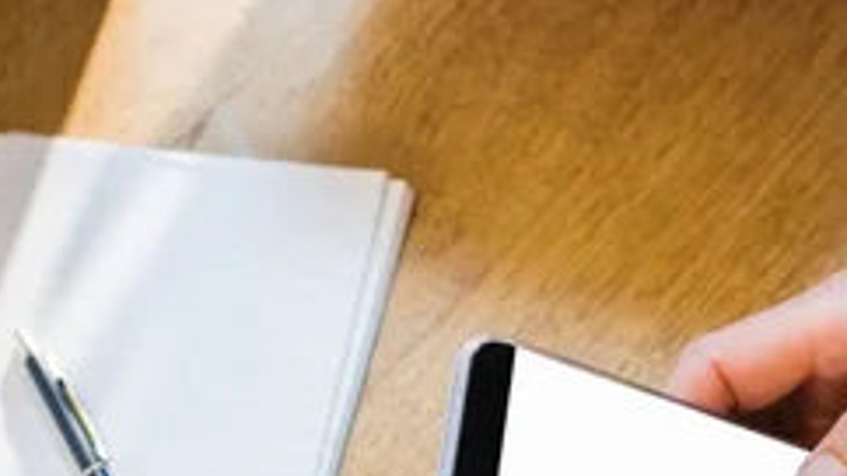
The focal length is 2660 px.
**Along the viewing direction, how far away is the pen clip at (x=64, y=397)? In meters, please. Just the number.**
0.924

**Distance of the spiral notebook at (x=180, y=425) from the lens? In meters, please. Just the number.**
0.921

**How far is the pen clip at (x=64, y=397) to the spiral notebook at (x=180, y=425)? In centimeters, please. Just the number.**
4.1

